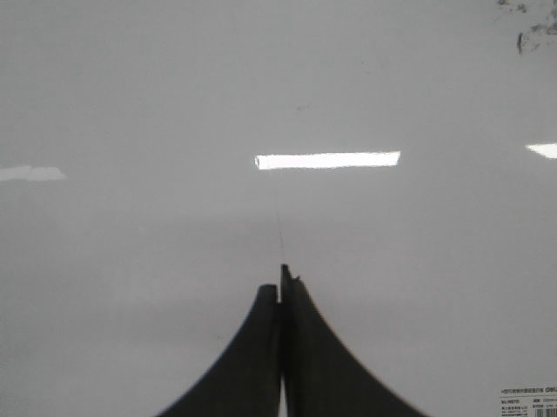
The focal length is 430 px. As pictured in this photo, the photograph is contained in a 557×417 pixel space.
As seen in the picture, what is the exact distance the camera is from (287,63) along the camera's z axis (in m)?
0.31

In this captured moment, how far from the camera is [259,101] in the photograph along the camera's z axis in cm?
31.5

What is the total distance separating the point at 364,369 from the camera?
0.07 meters

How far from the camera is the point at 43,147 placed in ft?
1.06

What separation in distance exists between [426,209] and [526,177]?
0.240ft

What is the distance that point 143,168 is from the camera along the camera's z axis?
1.048 ft

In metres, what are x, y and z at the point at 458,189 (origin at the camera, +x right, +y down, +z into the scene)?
(0.131, -0.006, 0.309)

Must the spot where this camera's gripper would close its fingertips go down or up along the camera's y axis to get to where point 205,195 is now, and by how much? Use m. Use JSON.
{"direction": "up", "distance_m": 0.034}

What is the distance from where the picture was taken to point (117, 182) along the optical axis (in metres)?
0.32

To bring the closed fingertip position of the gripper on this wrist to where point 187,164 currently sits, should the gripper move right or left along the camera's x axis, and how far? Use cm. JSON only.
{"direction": "left", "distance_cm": 6.8}

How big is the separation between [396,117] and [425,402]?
209mm

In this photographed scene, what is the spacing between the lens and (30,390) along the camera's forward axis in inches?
13.06

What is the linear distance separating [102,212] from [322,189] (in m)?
0.17

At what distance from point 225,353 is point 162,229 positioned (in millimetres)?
252

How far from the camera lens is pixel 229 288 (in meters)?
0.32

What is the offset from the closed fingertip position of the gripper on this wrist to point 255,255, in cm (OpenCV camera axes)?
(-1.8, 1.1, 20.0)

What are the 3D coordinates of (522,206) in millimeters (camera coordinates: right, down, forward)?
(176, 6, 308)

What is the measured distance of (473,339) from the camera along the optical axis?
31.2cm

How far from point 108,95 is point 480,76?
271 millimetres

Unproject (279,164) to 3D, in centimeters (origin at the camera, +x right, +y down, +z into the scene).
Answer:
(0.3, -2.5, 31.4)

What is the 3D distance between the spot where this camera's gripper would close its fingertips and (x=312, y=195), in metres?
0.20

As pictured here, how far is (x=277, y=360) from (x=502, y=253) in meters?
0.28
